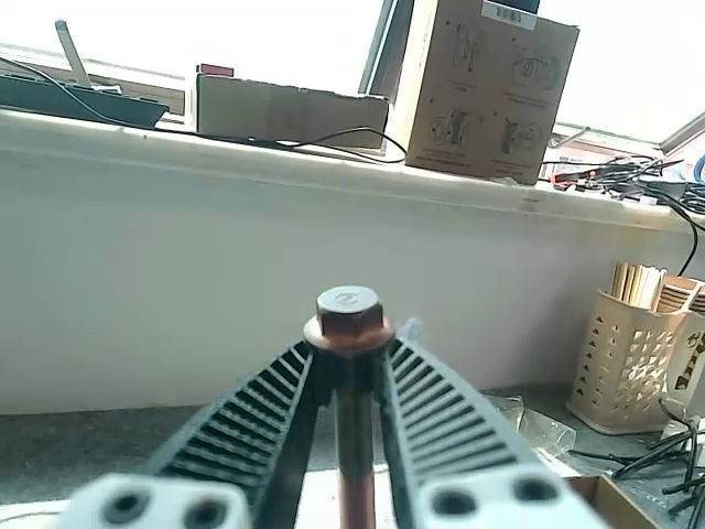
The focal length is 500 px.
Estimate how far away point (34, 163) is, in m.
0.403
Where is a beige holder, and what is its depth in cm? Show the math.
Location: (630, 341)
Edges: (611, 433), (642, 308)
Size in the image = √((642 − 611)² + (433 − 308)²) = 129 px
Actual size ≈ 15.1 cm
Depth = focal length × actual size / size in the image = 500 × 15.1 / 129 = 58.5 cm
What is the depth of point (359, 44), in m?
0.879
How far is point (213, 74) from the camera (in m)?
0.438
